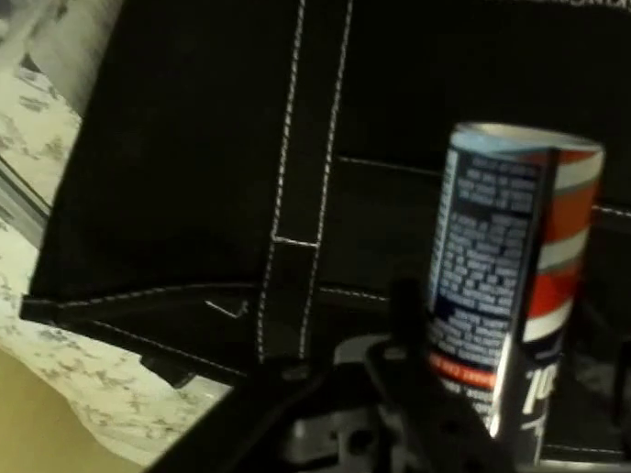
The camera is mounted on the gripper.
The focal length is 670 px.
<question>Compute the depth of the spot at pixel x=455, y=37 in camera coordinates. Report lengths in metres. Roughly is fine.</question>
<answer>Seen from the camera, the spot at pixel x=455, y=37 lies at a depth of 0.32 m.</answer>
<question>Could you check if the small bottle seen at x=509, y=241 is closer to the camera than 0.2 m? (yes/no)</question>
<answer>yes</answer>
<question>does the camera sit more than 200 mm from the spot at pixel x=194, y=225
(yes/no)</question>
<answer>yes</answer>
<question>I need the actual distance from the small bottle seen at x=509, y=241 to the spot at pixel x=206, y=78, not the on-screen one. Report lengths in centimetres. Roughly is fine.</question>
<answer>Measured point to point, the small bottle seen at x=509, y=241 and the spot at pixel x=206, y=78 are 25 cm apart.</answer>
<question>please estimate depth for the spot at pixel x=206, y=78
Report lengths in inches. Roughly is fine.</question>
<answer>Seen from the camera, the spot at pixel x=206, y=78 lies at a depth of 14 in.</answer>
